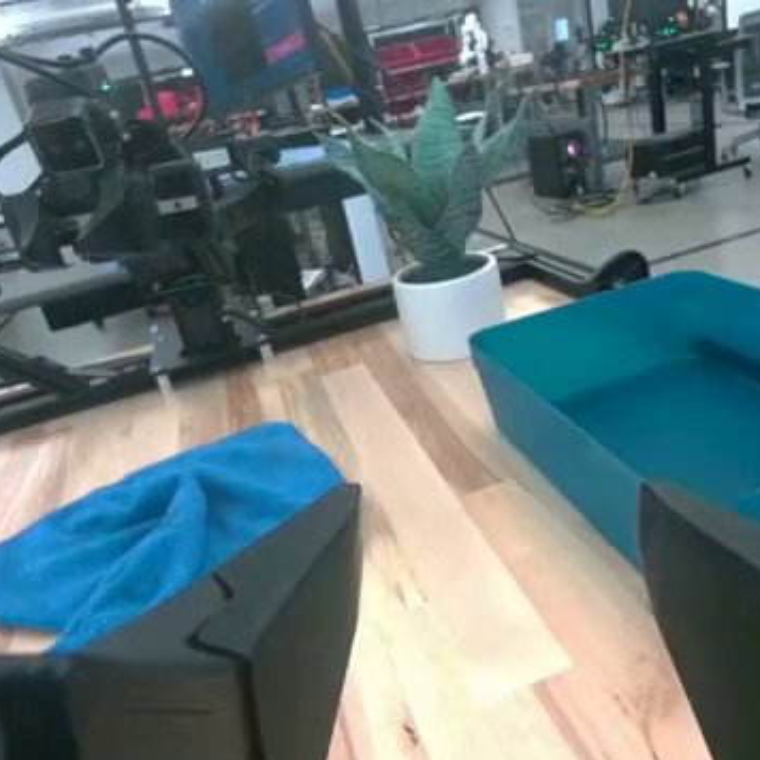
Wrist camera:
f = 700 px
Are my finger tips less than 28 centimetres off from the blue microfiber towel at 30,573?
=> No.
